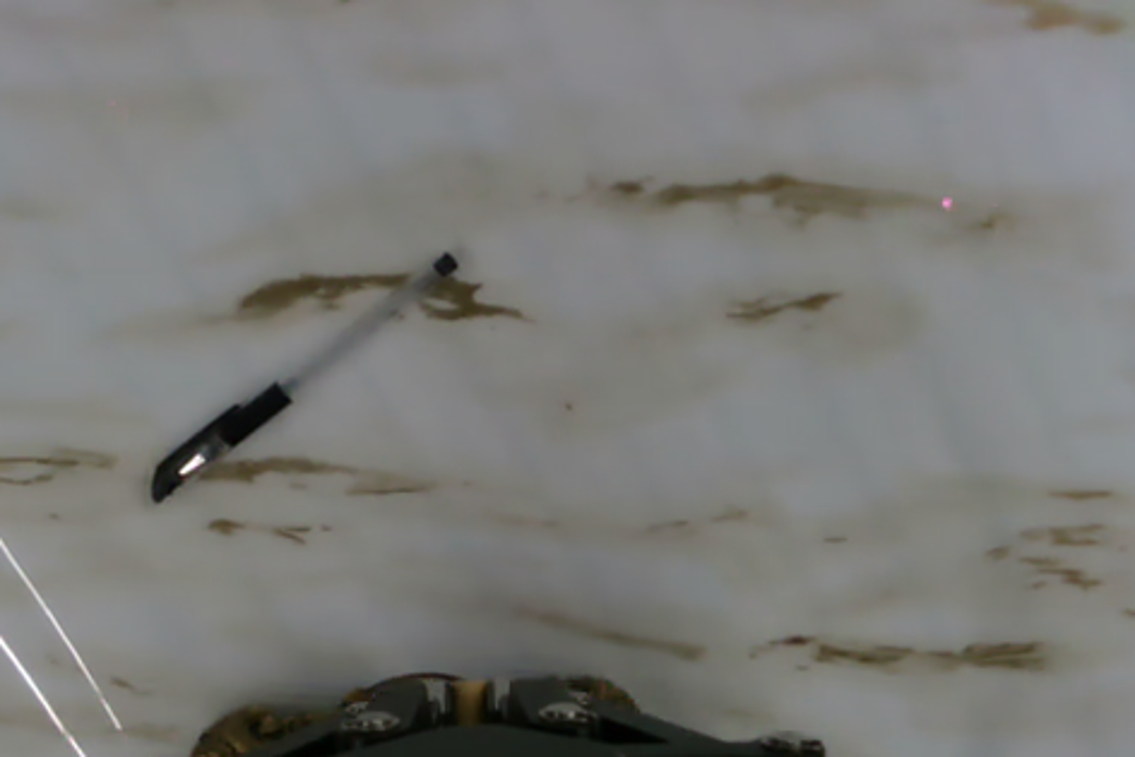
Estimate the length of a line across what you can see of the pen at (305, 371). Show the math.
Physical size ≈ 14.8 cm
Opposite edges: (152, 487), (455, 260)
Size in pixels = sqrt((455 - 152)^2 + (487 - 260)^2) = 379 px
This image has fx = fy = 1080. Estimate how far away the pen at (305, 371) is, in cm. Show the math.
Depth = focal length * physical size / size in pixels = 1080 * 14.8 / 379 = 42.2 cm
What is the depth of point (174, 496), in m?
0.43
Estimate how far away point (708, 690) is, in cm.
46.8
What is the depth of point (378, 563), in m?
0.45
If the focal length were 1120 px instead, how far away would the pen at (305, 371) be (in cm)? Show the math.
Depth = focal length * physical size / size in pixels = 1120 * 14.8 / 379 = 43.7 cm
